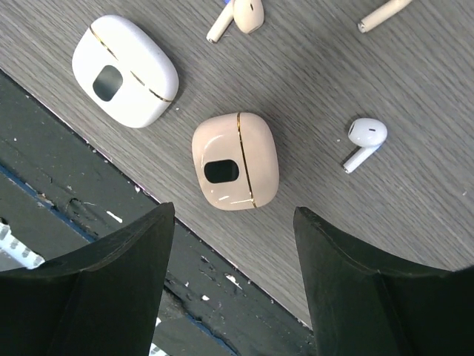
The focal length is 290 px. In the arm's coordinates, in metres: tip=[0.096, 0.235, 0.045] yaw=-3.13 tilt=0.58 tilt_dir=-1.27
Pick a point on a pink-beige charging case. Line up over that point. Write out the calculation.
Pink-beige charging case: pixel (234, 151)
Spot straight below the gripper: (235, 205)
Gap right in the picture ≈ 0.000 m
Gap up in the picture ≈ 0.030 m
Picture right, in the arm's axes = (cos(yaw), sin(yaw)) = (cos(-3.13), sin(-3.13)) = (-1.000, -0.012)
Picture up, in the arm's axes = (-sin(yaw), cos(yaw)) = (0.012, -1.000)
Move = gap right · picture right + gap up · picture up = 0.000 · (-1.000, -0.012) + 0.030 · (0.012, -1.000) = (0.000, -0.030) m
Goal = tip + move = (0.096, 0.235) + (0.000, -0.030) = (0.096, 0.205) m
Distance to move = √(0.000² + (-0.030)²) = 0.030 m
Already lined up (within 0.02 m)? 0.030 ≥ 0.02, so no
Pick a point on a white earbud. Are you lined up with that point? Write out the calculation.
White earbud: pixel (367, 133)
Spot straight below the gripper: (235, 205)
Gap right in the picture ≈ 0.064 m
Gap up in the picture ≈ 0.040 m
Picture right, in the arm's axes = (cos(yaw), sin(yaw)) = (cos(-3.13), sin(-3.13)) = (-1.000, -0.012)
Picture up, in the arm's axes = (-sin(yaw), cos(yaw)) = (0.012, -1.000)
Move = gap right · picture right + gap up · picture up = 0.064 · (-1.000, -0.012) + 0.040 · (0.012, -1.000) = (-0.064, -0.041) m
Goal = tip + move = (0.096, 0.235) + (-0.064, -0.041) = (0.032, 0.194) m
Distance to move = √((-0.064)² + (-0.041)²) = 0.076 m
Lined up (within 0.02 m)? 0.076 ≥ 0.02, so no
